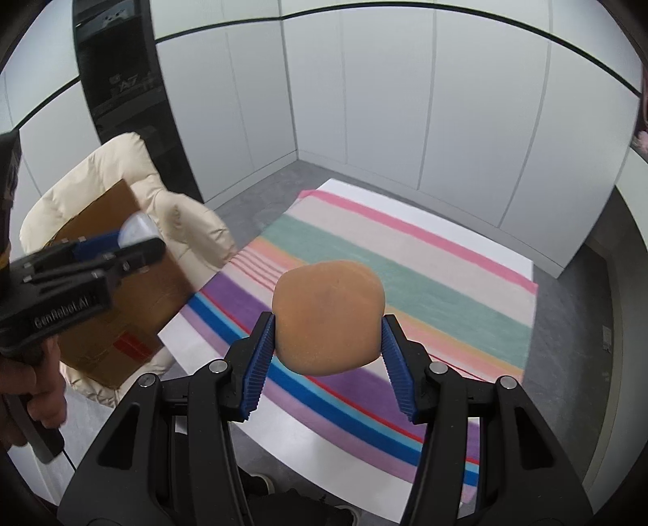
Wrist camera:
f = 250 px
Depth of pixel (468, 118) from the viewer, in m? ~0.798 m.
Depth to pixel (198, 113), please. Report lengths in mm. ~982 mm.
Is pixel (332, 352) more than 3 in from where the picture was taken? Yes.
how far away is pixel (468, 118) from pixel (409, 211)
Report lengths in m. ~0.678 m.
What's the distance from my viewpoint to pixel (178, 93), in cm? ~83.6 cm.
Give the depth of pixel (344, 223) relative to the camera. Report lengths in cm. ~51.3 cm.
